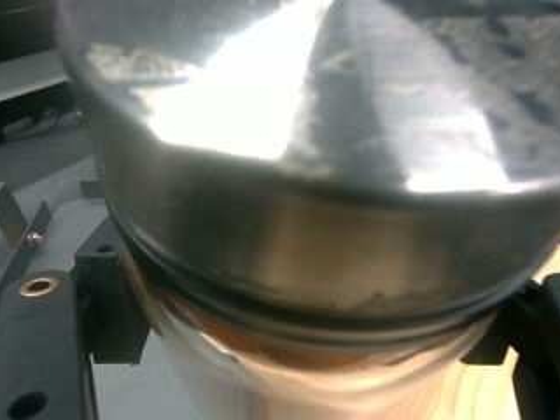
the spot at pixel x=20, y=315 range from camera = 6.1 cm.
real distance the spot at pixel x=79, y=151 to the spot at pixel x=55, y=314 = 195.2 cm.
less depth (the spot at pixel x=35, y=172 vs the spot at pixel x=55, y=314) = The spot at pixel x=55, y=314.
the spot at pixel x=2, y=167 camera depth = 162.7 cm.
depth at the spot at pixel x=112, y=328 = 7.9 cm.
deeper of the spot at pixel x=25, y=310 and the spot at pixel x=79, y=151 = The spot at pixel x=79, y=151.
